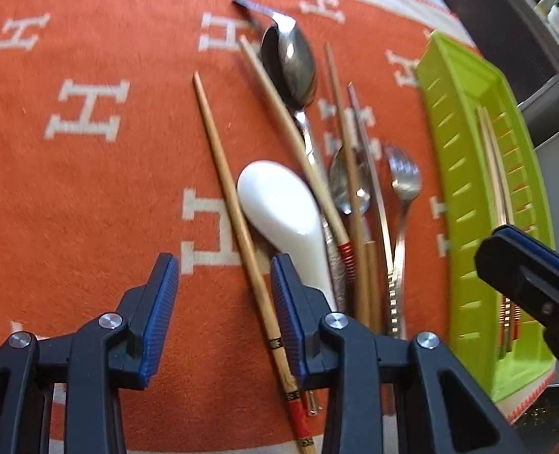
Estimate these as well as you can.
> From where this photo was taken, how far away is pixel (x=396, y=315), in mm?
Roughly 164 millimeters.
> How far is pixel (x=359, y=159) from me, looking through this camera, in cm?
It's roughly 18.9 centimeters from the lens.
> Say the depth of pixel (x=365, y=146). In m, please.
About 0.202 meters.
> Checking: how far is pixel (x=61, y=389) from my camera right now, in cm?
The camera is 11.2 centimeters from pixel (x=61, y=389).
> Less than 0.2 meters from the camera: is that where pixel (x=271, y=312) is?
yes
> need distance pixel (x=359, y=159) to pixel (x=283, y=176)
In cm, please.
approx 5.4 centimeters
